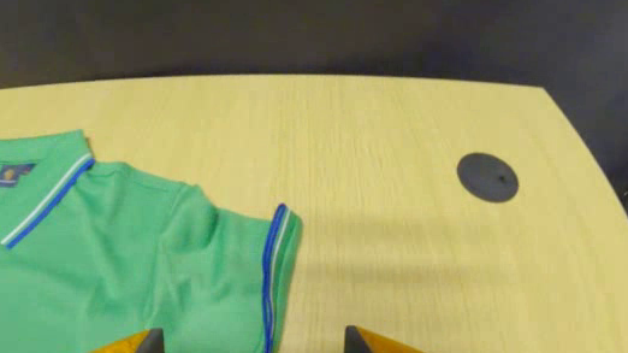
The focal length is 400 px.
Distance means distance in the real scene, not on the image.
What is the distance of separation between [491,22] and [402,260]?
0.916 feet

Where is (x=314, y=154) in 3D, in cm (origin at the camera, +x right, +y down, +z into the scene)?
(0.1, -1.9, 30.2)

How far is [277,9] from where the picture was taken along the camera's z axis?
1.057ft

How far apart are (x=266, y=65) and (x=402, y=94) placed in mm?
141

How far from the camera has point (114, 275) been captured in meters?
0.21

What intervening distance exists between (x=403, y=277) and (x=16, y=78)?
47.8 cm

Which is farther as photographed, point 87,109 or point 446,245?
point 87,109

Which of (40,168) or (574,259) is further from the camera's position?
(40,168)

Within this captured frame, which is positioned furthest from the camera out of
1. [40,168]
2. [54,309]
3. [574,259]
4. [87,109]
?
[87,109]

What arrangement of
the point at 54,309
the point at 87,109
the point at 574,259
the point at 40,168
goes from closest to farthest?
the point at 54,309
the point at 574,259
the point at 40,168
the point at 87,109

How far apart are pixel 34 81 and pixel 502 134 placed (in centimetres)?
51.6

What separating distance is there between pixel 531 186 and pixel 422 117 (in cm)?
12.1

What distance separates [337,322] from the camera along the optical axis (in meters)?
0.21

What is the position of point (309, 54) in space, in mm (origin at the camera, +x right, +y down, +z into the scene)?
(-1, -138, 371)

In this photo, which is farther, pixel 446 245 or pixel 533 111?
pixel 533 111

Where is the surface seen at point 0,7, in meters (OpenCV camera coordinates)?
(-0.321, -0.205, 0.267)

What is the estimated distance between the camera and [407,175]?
0.29m

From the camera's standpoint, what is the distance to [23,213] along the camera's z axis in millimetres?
230

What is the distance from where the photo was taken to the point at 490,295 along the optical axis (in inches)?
8.67

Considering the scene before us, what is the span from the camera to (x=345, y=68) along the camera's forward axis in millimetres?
388

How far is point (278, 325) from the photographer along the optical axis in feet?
0.67

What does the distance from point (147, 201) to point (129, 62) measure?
20.5 centimetres

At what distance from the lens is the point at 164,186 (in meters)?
0.27
